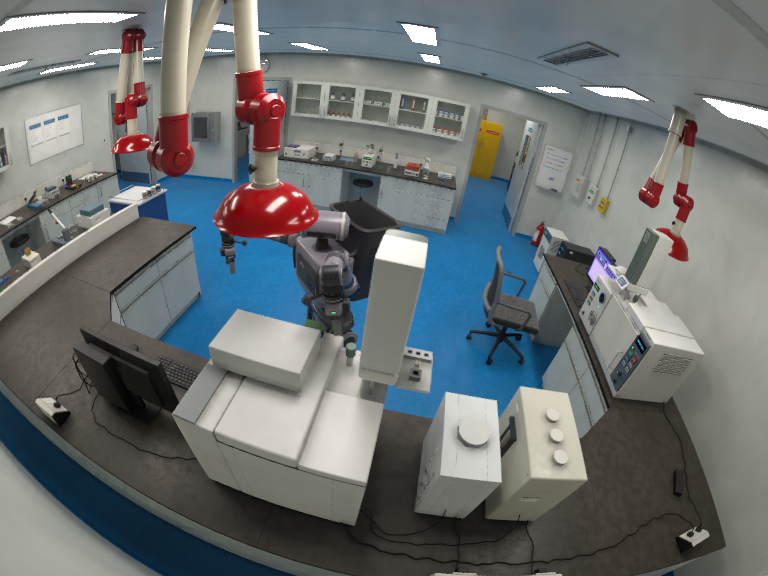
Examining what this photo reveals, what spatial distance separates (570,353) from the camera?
93.31 inches

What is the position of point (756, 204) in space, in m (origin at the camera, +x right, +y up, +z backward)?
(2.671, 0.599, -1.320)

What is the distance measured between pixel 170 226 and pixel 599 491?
3.675 m

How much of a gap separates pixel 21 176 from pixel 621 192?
800.6 cm

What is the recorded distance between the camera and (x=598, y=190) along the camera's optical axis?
392.1cm

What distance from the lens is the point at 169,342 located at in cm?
258.4

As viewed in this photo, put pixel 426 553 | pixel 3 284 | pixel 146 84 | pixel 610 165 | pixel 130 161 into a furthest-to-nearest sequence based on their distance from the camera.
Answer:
pixel 130 161
pixel 146 84
pixel 610 165
pixel 3 284
pixel 426 553

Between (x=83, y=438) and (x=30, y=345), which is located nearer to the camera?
(x=83, y=438)

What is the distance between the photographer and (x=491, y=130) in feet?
27.021

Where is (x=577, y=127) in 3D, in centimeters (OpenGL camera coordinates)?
(316.4, 262.5, -451.5)

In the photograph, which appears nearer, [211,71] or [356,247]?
[356,247]

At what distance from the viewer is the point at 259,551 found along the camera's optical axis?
1047 mm

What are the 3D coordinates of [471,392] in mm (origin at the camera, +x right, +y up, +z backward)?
(731, -873, -2689)

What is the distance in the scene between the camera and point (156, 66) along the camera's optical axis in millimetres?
4496

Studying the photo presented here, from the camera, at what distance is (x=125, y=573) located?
521 mm

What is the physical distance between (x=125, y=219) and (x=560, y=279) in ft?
13.689

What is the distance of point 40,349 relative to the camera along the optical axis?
1.273 metres

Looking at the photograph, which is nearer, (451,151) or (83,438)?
(83,438)

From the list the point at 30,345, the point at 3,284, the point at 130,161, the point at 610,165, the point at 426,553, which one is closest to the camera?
the point at 426,553

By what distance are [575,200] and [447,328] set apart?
10.830 ft

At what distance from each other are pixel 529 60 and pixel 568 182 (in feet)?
12.002

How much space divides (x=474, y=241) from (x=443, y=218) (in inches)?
25.26

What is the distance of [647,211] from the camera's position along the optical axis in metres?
2.805
